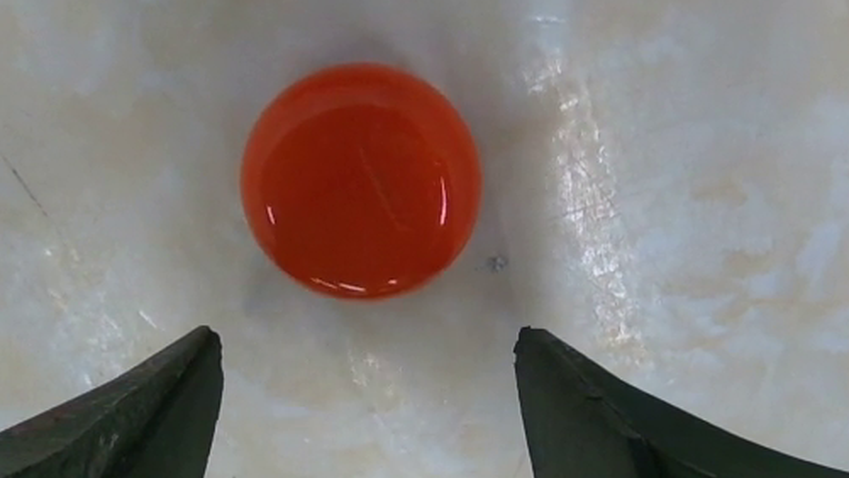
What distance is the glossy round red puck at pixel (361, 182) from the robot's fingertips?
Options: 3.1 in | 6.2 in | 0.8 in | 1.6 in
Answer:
1.6 in
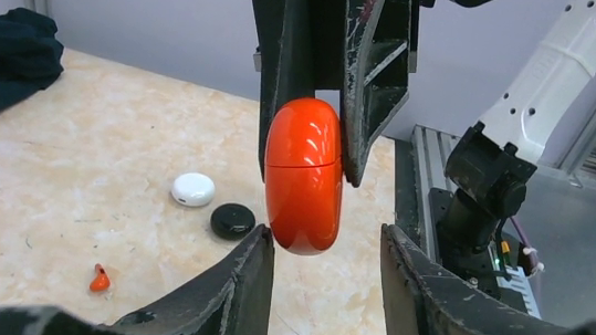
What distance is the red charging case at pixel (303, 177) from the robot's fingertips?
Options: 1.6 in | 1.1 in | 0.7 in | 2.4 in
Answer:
1.6 in
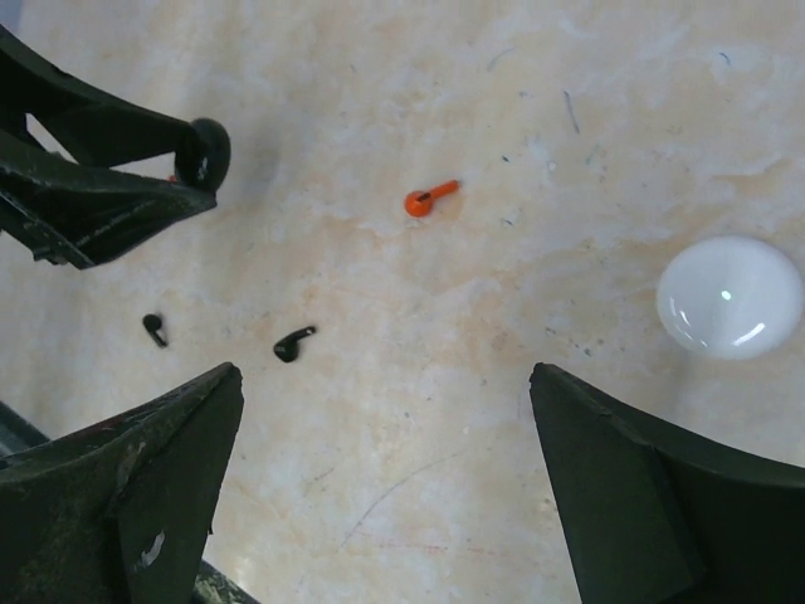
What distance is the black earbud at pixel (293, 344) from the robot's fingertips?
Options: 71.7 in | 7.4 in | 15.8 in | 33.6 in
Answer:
7.4 in
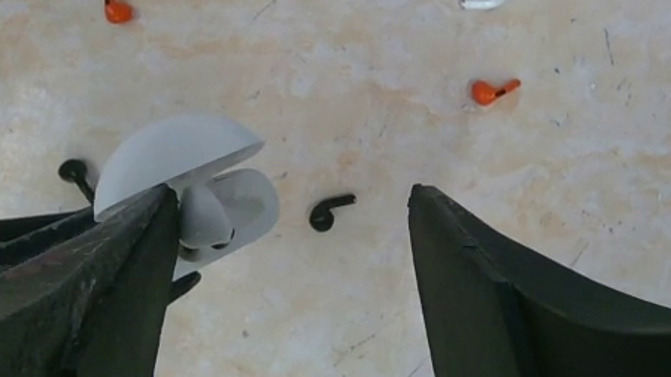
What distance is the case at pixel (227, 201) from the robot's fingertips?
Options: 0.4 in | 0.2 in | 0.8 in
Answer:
0.8 in
